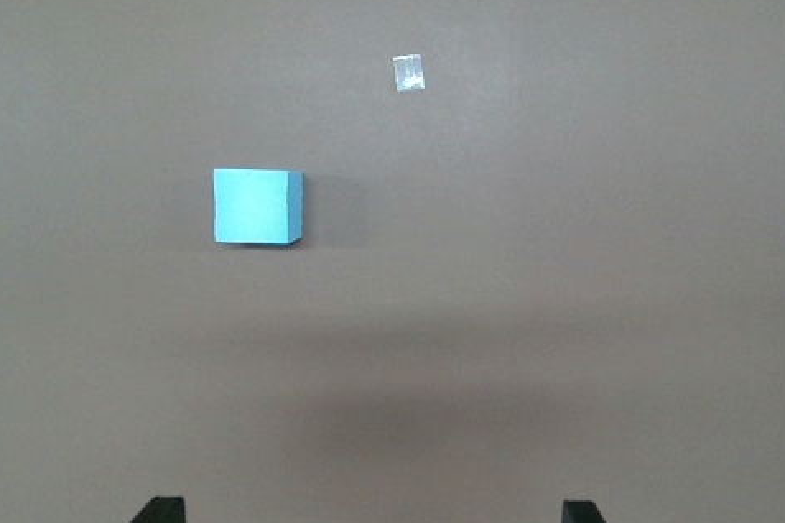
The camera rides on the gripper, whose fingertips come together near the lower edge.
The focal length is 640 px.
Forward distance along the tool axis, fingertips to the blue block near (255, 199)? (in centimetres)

Something like 37.6 centimetres.

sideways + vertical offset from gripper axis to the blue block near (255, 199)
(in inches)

To center the blue block near (255, 199) on the tool axis, the gripper moves 4.9 inches to the left and 3.5 inches up.

